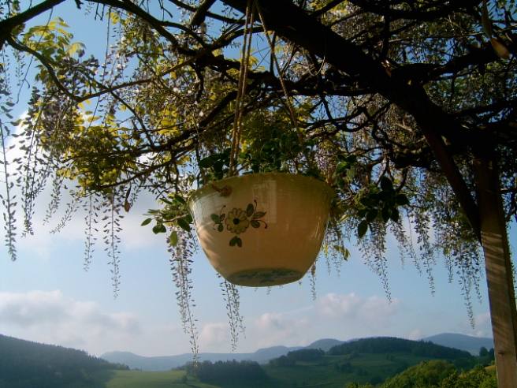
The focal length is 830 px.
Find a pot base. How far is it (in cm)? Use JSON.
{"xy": [265, 277], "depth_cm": 160.3}
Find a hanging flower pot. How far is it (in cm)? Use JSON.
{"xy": [262, 226], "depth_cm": 153.7}
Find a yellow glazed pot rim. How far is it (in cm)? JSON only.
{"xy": [252, 177], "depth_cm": 155.1}
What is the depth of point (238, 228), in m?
1.539
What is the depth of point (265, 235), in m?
1.537
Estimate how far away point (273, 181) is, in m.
1.551
